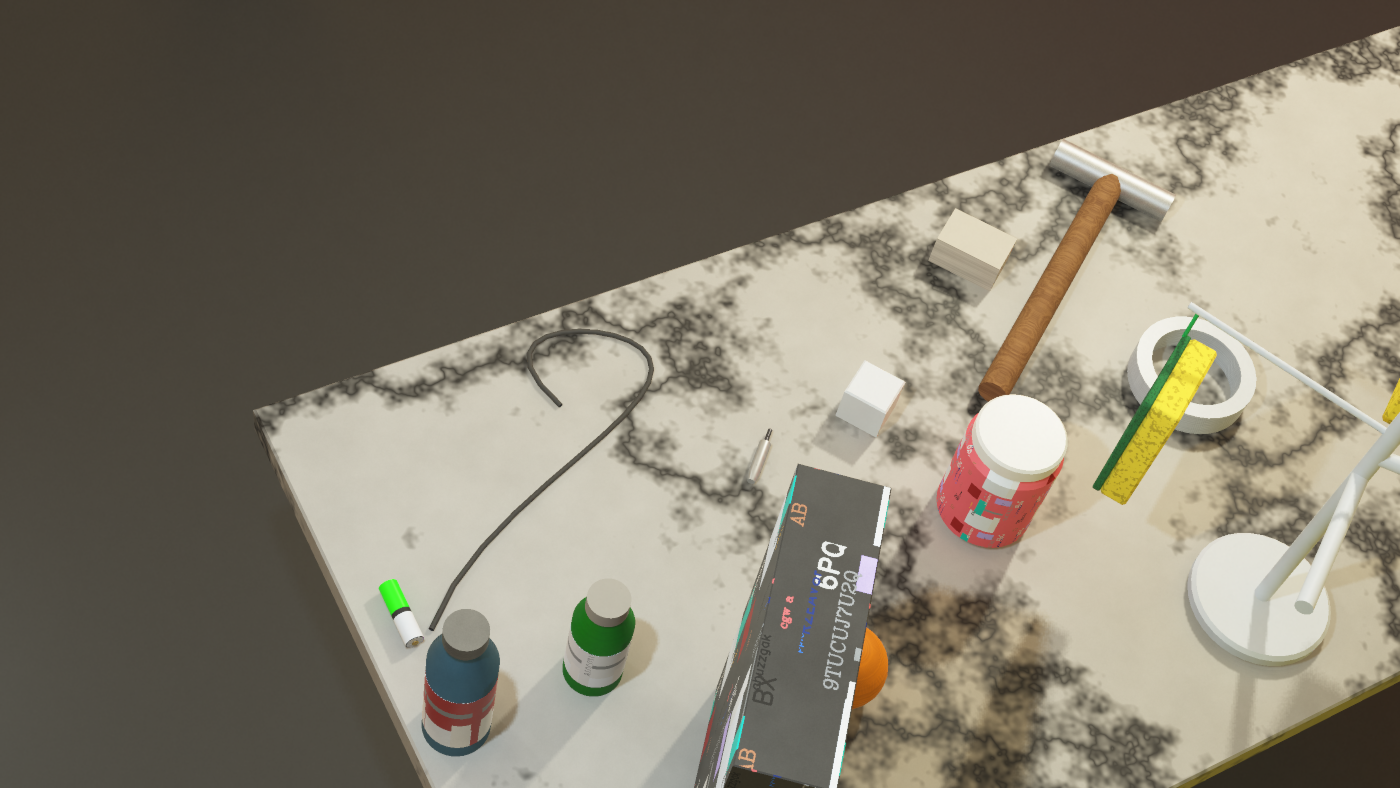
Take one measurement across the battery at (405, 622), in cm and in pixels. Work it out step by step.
True span ≈ 5.3 cm
Endpoints: (386, 581), (416, 645)
Span in the image = √((416 − 386)² + (645 − 581)²) = 71 px
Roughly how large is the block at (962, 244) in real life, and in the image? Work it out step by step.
True span ≈ 6.0 cm
Endpoints: (940, 233), (1004, 265)
Span in the image = √((1004 − 940)² + (265 − 233)²) = 72 px
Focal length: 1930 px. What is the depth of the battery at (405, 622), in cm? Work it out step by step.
Depth = focal length × true span / span in the image = 1930 × 5.3 / 71 = 144.1 cm
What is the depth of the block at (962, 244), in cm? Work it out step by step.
Depth = focal length × true span / span in the image = 1930 × 6.0 / 72 = 160.8 cm
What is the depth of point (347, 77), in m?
2.50
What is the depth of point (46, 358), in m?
2.20
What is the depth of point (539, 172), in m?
2.46
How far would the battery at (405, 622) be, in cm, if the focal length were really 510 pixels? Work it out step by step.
Depth = focal length × true span / span in the image = 510 × 5.3 / 71 = 38.1 cm
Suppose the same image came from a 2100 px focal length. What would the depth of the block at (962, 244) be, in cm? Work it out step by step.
Depth = focal length × true span / span in the image = 2100 × 6.0 / 72 = 175.0 cm
